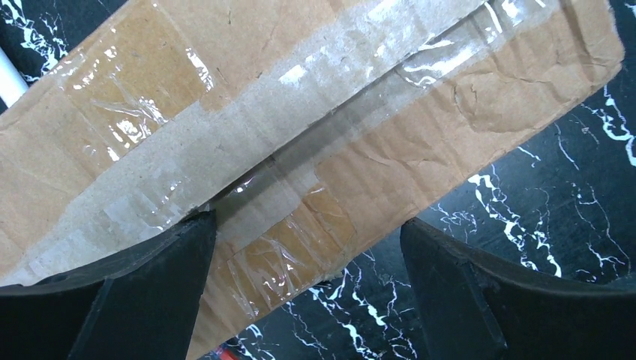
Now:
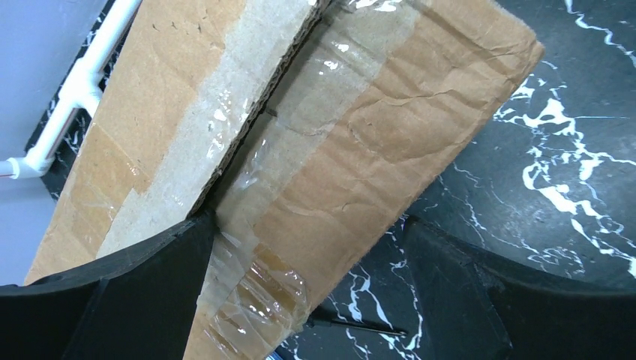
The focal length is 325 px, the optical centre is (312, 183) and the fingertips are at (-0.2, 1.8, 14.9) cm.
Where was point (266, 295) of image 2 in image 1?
[308, 238]
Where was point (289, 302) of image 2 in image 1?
[333, 247]
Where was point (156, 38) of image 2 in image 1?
out of view
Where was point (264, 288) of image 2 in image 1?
[308, 230]
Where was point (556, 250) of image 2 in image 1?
[461, 213]
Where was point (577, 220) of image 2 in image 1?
[479, 191]
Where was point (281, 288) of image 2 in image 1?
[327, 232]
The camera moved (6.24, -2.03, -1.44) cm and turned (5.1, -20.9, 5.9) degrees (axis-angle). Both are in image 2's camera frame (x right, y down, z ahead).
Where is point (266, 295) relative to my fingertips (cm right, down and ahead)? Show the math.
Match in image 1: (308, 238)
Lens distortion: small
Without the rotation = (308, 238) rotated by (-5.1, 20.9, -5.9) degrees = (441, 267)
Shift in x = 441 - 266 = 175 px
Pixels from centre = 441 - 312 = 129 px
Depth = (focal length · move right - pixels from centre · move ahead) / shift = (325 · 6.24 - 129 · (-1.44)) / 175 = (2028 - (-185.76)) / 175 = 2213.76 / 175 = 12.7 cm
Right of the camera = (x - centre x) · depth / focal length = (266 - 312) · 12.7 / 325 = -1.8 cm
Down from the camera = (y - centre y) · depth / focal length = (295 - 183) · 12.7 / 325 = 4.4 cm
Offset = (right, down, depth) - fingertips = (-1.8, 4.4, 12.7) - (-0.2, 1.8, 14.9) = (-1.6, 2.6, -2.2) cm
Between the fingers? maybe
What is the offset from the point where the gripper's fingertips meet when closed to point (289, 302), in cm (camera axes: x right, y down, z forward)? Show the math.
Match in image 1: (333, 247)
Lens distortion: small
Without the rotation = (333, 247) rotated by (-5.1, 20.9, -5.9) degrees = (472, 277)
Shift in x = 472 - 289 = 183 px
Pixels from centre = 472 - 312 = 160 px
Depth = (focal length · move right - pixels from centre · move ahead) / shift = (325 · 6.24 - 160 · (-1.44)) / 183 = (2028 - (-230.4)) / 183 = 2258.4 / 183 = 12.3 cm
Right of the camera = (x - centre x) · depth / focal length = (289 - 312) · 12.3 / 325 = -0.9 cm
Down from the camera = (y - centre y) · depth / focal length = (302 - 183) · 12.3 / 325 = 4.5 cm
Offset = (right, down, depth) - fingertips = (-0.9, 4.5, 12.3) - (-0.2, 1.8, 14.9) = (-0.7, 2.7, -2.6) cm
Between the fingers? maybe
